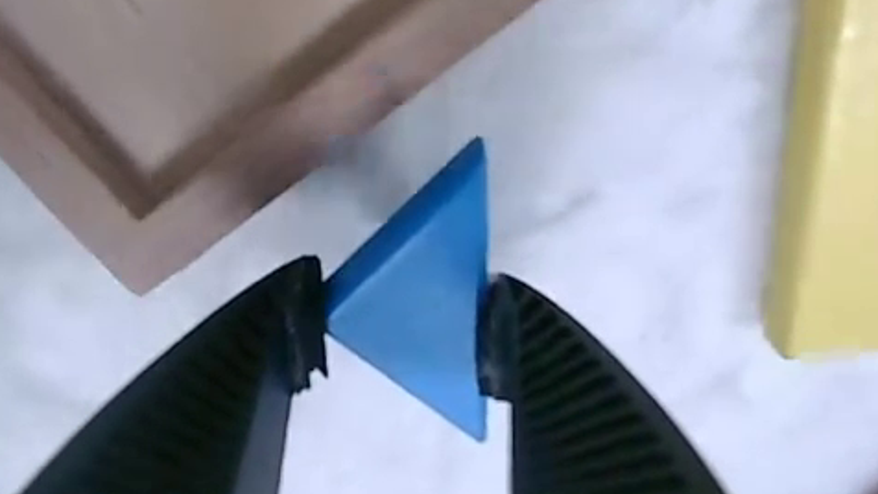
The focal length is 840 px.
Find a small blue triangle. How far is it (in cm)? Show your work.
Pixel: (419, 273)
Opposite edges: (327, 289), (486, 289)
Size in pixels = 486 − 327 = 159 px
Real size ≈ 2.4 cm
Depth = focal length × real size ÷ size in pixels = 840 × 2.4 ÷ 159 = 12.7 cm
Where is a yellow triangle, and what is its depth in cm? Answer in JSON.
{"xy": [877, 185], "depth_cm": 14.9}
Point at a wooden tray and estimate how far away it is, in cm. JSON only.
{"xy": [74, 153], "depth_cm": 14.4}
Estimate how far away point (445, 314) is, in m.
0.12
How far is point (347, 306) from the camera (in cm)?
12.2
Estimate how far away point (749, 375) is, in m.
0.17
